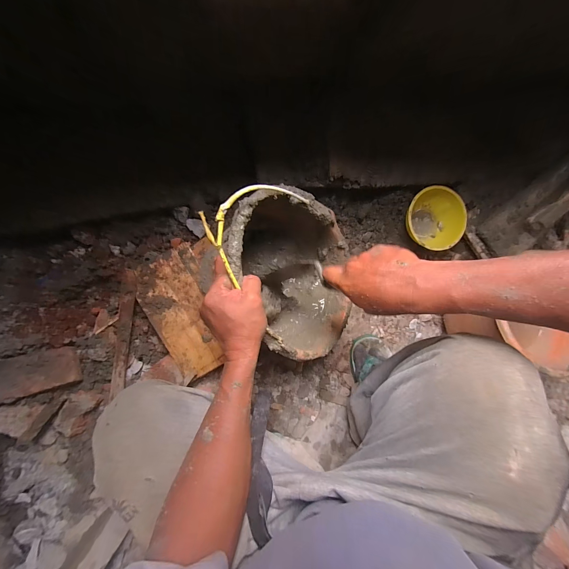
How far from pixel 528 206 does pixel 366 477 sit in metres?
0.706

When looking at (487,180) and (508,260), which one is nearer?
(508,260)

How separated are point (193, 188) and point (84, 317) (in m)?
0.351

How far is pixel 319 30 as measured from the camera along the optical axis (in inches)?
17.64

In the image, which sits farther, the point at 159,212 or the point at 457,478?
the point at 159,212

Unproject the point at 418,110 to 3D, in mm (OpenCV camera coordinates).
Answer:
(291, -377, 601)

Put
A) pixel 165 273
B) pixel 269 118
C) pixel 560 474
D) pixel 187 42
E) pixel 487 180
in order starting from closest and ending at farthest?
pixel 560 474 → pixel 187 42 → pixel 269 118 → pixel 165 273 → pixel 487 180

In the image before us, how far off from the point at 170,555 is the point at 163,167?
22.81 inches

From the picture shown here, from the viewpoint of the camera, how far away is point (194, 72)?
0.468m

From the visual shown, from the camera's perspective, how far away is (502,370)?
0.252 meters

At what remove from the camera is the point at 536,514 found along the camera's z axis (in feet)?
0.765

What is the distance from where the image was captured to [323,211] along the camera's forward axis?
453 mm

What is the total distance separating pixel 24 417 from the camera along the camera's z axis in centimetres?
50.6

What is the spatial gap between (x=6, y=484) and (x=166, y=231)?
1.929 feet

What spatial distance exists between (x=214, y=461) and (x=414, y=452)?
213 mm

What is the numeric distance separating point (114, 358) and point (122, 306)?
11.3 centimetres

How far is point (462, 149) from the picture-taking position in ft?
2.133

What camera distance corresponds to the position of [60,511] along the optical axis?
57.2cm

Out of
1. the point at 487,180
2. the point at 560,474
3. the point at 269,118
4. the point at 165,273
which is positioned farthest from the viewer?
the point at 487,180

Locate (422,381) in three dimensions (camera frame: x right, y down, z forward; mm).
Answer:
(147, 103, 295)

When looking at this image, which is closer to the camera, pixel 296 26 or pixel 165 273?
pixel 296 26

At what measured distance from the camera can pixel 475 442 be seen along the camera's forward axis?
252 millimetres

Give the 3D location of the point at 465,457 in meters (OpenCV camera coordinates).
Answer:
(0.168, 0.160, 0.257)
